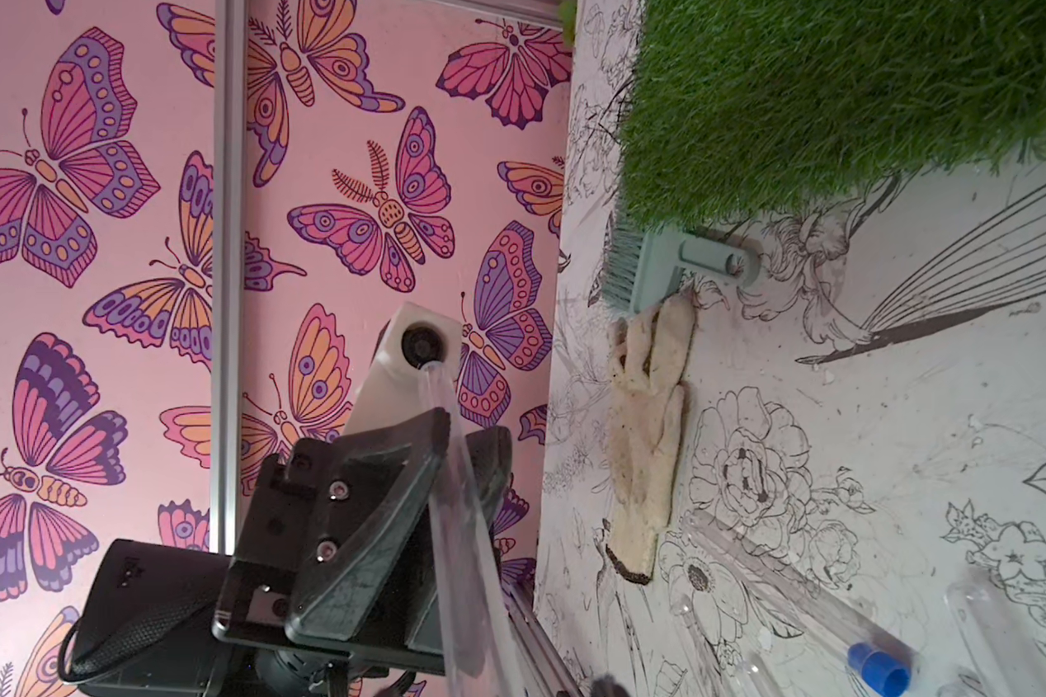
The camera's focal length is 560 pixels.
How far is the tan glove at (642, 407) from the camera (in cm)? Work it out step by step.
Real span ≈ 20.7 cm
Endpoints: (624, 576), (654, 307)
Apparent span = √((654 - 624)² + (576 - 307)²) = 271 px
Distance from the camera = focal length × real span / apparent span = 560 × 20.7 / 271 = 42.8 cm
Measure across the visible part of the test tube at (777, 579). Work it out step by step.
Real span ≈ 15.8 cm
Endpoints: (691, 512), (909, 683)
Apparent span = √((909 - 691)² + (683 - 512)²) = 277 px
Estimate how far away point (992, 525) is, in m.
0.208
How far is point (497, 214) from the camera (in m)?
0.740
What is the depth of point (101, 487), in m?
0.678
